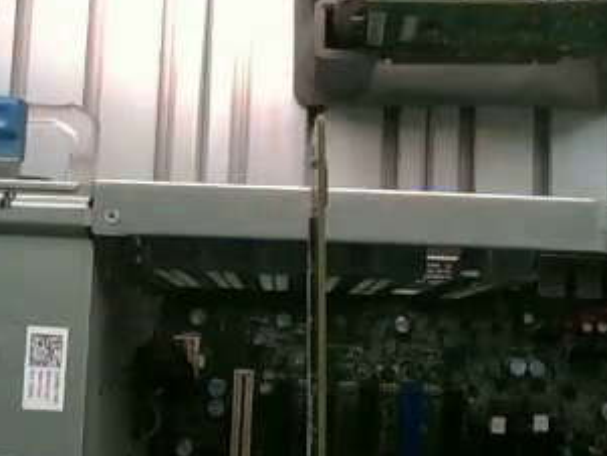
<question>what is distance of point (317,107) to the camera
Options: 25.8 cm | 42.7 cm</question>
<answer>42.7 cm</answer>
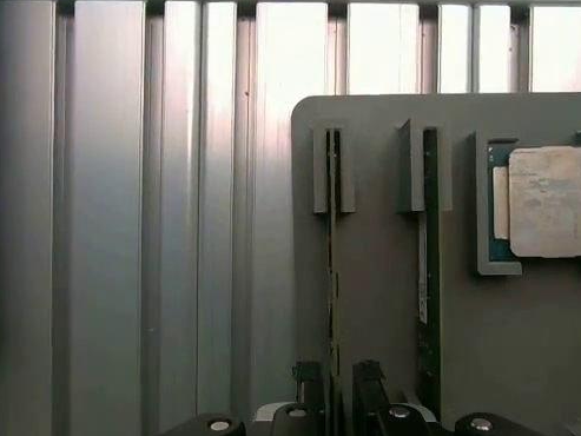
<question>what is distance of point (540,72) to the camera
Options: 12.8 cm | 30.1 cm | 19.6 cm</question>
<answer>19.6 cm</answer>
